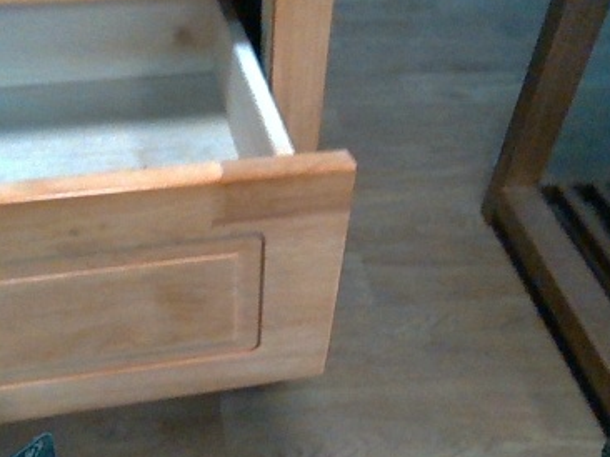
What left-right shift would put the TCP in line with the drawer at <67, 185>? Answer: Left: 0.085 metres
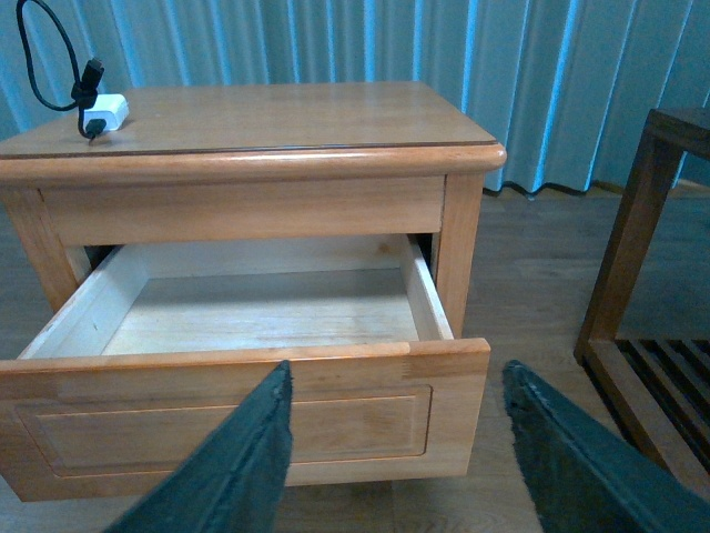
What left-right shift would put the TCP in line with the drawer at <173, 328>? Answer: Left: 0.212 metres
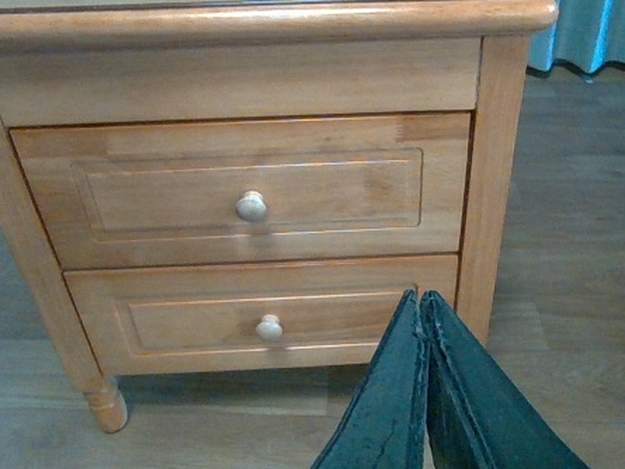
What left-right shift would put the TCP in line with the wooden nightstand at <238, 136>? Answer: Left: 0.110 metres
